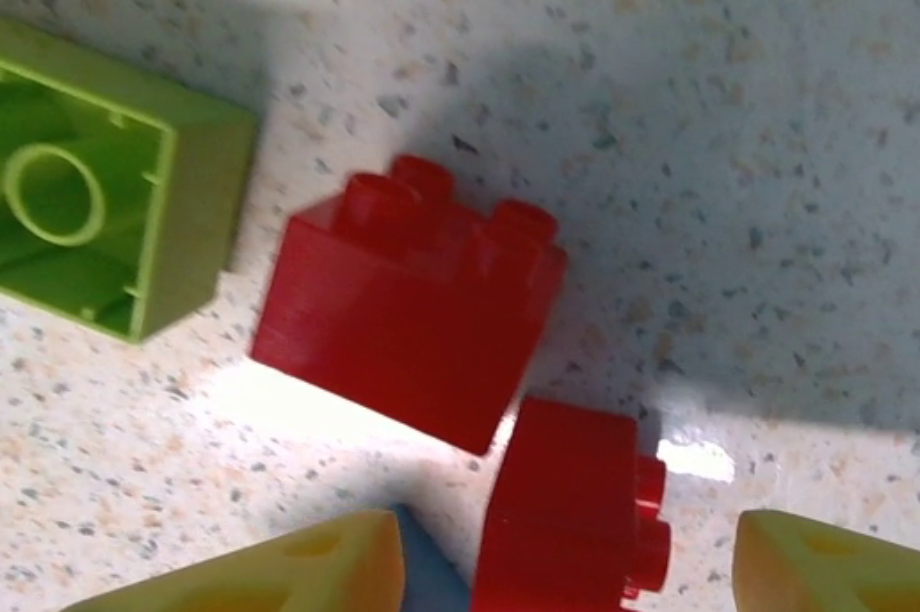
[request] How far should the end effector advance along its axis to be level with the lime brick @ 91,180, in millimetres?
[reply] Around 17 millimetres.
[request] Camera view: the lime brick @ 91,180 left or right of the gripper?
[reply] Left.
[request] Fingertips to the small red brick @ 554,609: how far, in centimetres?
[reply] Around 1.0 centimetres.
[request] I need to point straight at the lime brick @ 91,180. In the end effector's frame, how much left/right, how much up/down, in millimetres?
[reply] Left 61 millimetres / up 45 millimetres.
